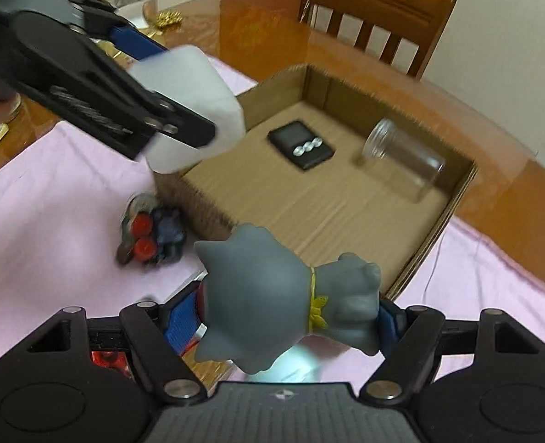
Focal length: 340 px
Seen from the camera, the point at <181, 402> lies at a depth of 5.5 centimetres.
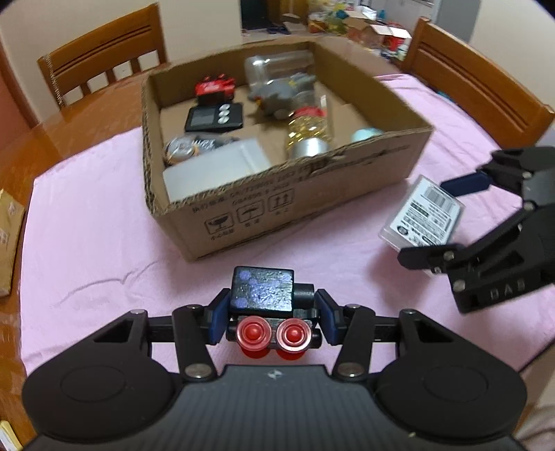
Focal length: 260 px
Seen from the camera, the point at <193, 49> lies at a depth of 155.3 centimetres.
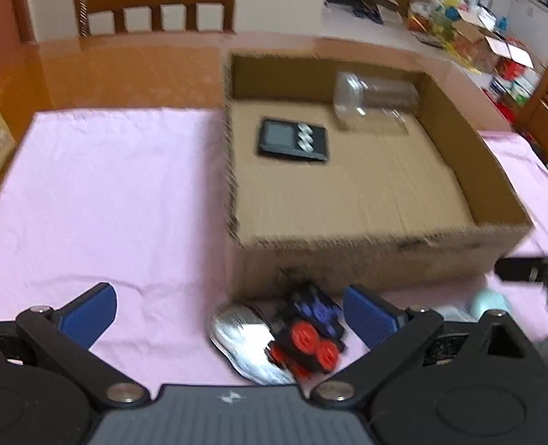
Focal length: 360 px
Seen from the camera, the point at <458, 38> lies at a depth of 262.7 centimetres.
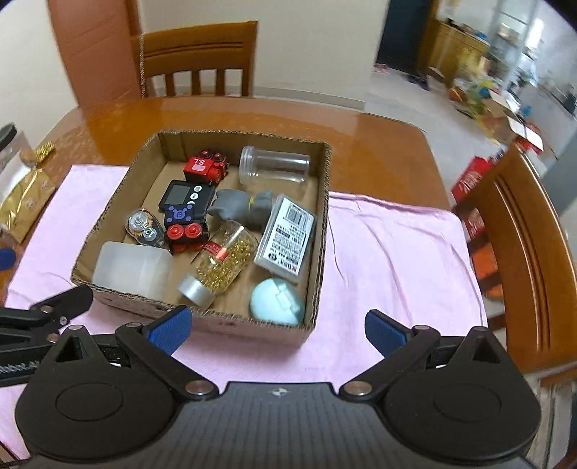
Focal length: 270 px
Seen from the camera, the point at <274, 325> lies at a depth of 20.7 centimetres.
